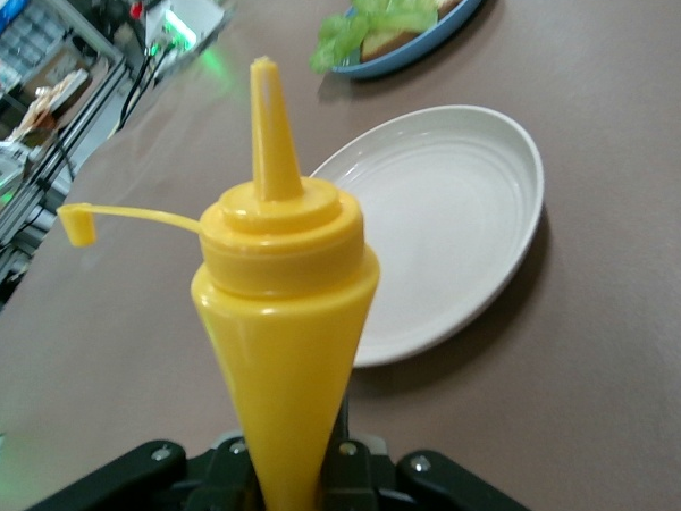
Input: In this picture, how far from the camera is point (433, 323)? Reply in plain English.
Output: Looking through the camera, point (433, 323) is about 23.4 cm away.
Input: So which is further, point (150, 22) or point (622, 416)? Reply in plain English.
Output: Between point (150, 22) and point (622, 416), the greater distance from the camera belongs to point (150, 22).
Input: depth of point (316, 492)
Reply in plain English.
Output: Point (316, 492) is at a depth of 10.9 cm.
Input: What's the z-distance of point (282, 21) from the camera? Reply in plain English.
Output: The z-distance from the camera to point (282, 21) is 76.2 cm.
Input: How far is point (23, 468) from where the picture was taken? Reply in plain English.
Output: Point (23, 468) has a depth from the camera of 39.9 cm.
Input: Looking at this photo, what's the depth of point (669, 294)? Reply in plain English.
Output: The camera depth at point (669, 294) is 18.7 cm.
